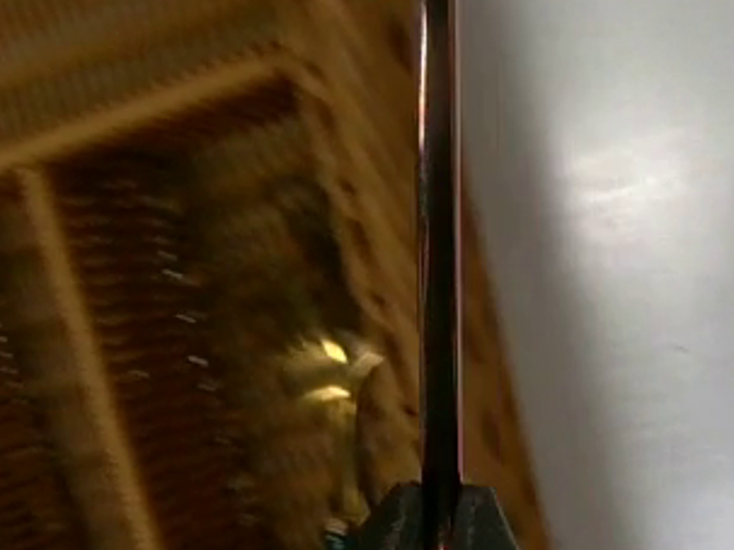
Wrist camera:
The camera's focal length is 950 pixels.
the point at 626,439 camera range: 262 mm
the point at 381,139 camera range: 215 mm
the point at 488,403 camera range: 257 mm
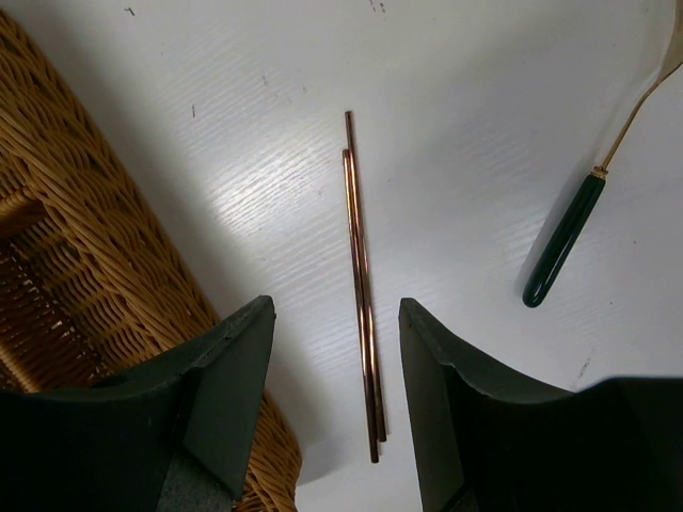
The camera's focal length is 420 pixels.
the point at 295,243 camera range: 264 mm
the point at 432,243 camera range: 255 mm
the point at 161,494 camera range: 69 mm
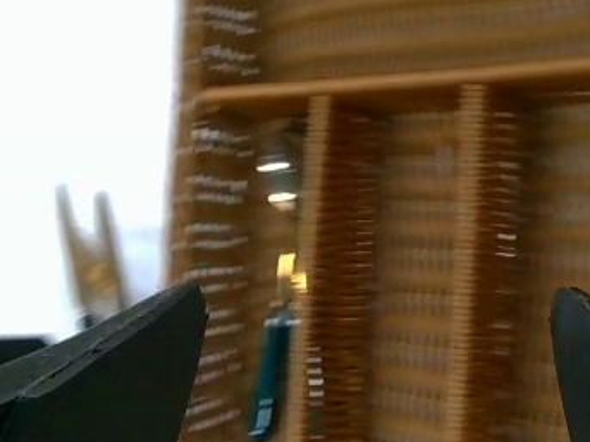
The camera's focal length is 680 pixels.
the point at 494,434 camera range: 301 mm
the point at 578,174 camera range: 293 mm
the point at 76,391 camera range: 99 mm
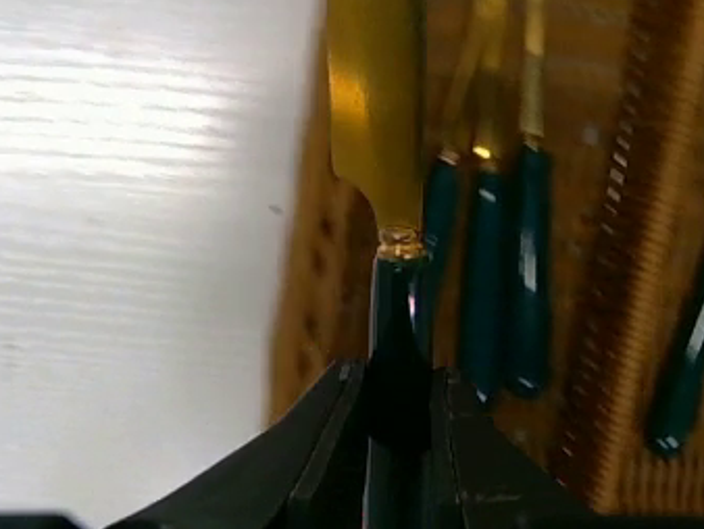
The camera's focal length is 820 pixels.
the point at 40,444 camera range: 280 mm
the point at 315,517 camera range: 84 mm
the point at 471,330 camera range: 270 mm
